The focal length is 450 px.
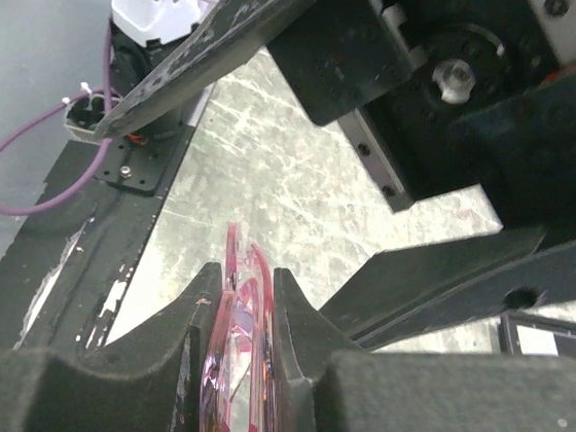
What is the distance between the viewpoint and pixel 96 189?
18.22 inches

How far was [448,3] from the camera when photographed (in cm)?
14.2

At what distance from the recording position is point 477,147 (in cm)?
14.7

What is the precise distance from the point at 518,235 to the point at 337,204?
0.38 meters

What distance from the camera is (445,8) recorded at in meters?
0.14

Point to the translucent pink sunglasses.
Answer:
(239, 389)

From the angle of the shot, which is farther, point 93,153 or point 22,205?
point 93,153

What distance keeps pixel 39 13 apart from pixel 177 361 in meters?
0.72

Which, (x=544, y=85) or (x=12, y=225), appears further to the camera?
(x=12, y=225)

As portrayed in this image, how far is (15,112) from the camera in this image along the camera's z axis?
506 millimetres

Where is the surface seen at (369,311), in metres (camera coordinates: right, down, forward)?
(0.026, 0.031, 0.145)

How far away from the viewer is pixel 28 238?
16.33 inches

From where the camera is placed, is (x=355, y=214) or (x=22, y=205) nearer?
(x=22, y=205)

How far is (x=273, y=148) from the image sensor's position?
0.55m

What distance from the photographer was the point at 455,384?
0.03m

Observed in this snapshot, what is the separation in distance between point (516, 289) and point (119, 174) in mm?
426

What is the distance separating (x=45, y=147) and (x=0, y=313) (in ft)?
0.65

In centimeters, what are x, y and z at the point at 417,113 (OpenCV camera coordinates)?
(4.8, -3.8, 16.9)
